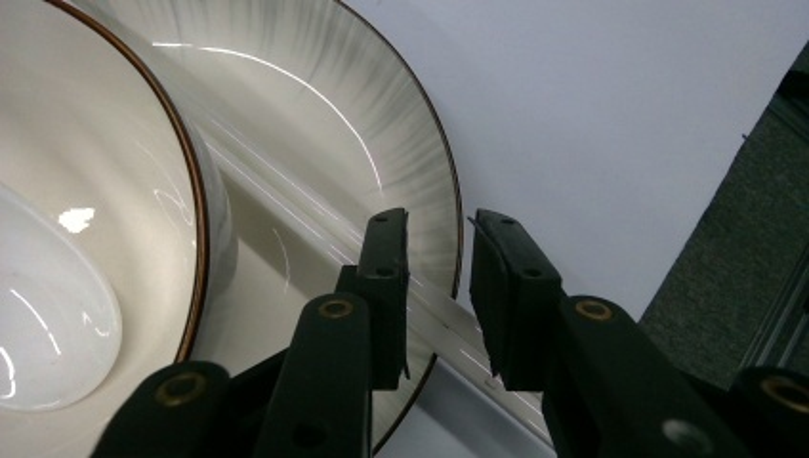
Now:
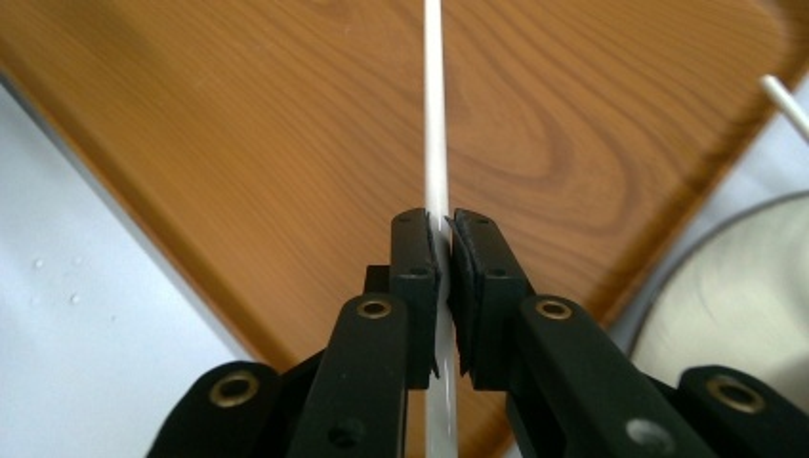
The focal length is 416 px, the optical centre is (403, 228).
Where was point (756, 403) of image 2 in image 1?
on the gripper
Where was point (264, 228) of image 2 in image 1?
out of view
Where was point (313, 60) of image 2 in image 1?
out of view
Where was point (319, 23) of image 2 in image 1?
out of view
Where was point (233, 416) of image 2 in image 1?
on the gripper
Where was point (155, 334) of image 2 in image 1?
out of view
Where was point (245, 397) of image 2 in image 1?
on the gripper
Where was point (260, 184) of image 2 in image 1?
out of view
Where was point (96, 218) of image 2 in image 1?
out of view
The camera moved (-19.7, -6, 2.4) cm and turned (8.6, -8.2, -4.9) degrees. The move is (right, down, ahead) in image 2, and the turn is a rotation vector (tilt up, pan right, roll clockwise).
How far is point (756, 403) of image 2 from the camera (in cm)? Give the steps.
In image 1: it moves with the camera, so can't triangulate
Depth by eye ~ 5.5 cm
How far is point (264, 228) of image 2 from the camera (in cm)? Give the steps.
In image 1: out of view, so can't triangulate
Depth by eye ~ 15.7 cm
